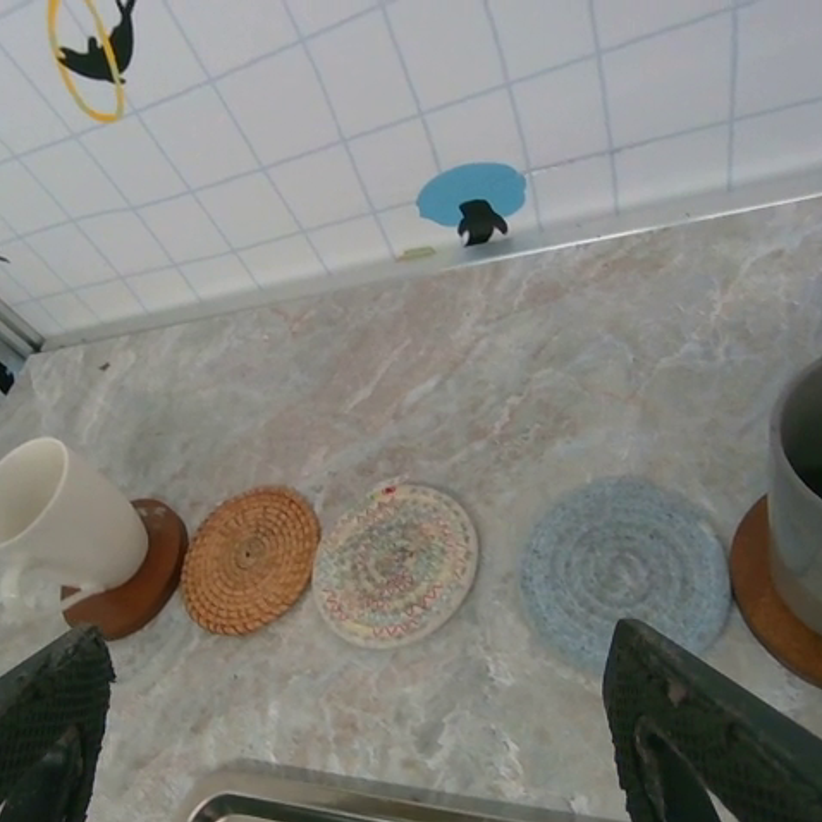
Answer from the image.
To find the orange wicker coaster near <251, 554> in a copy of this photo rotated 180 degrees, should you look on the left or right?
right

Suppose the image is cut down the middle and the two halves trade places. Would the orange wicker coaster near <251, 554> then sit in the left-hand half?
no

